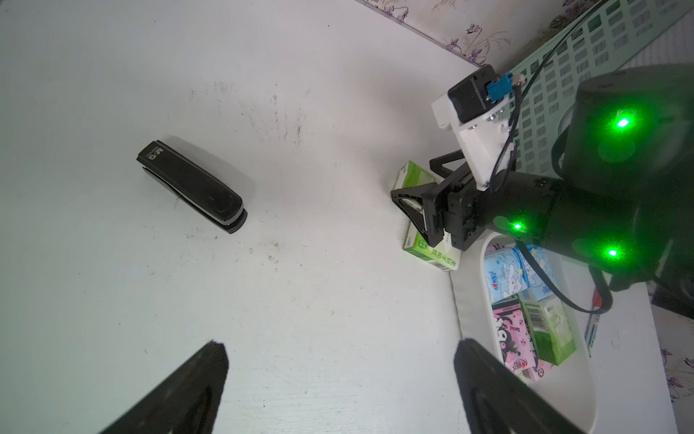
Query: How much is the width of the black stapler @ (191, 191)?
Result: about 1.2 inches
